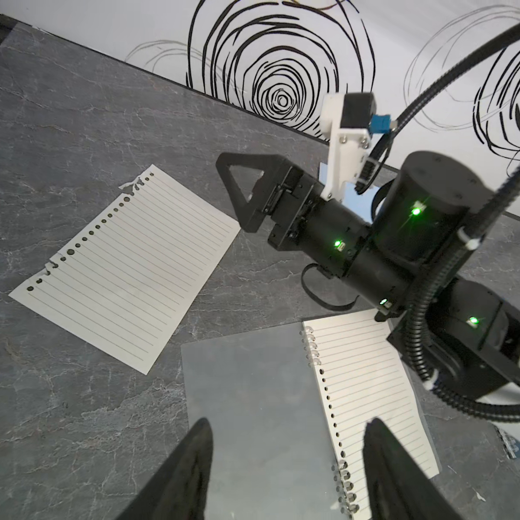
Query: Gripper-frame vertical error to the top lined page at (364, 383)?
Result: In the gripper's frame, the vertical correction needed to align with the top lined page at (364, 383) is 8.6 inches down.
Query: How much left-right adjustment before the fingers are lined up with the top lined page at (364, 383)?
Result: Measured left/right from the fingertips, the top lined page at (364, 383) sits 3.8 inches right.
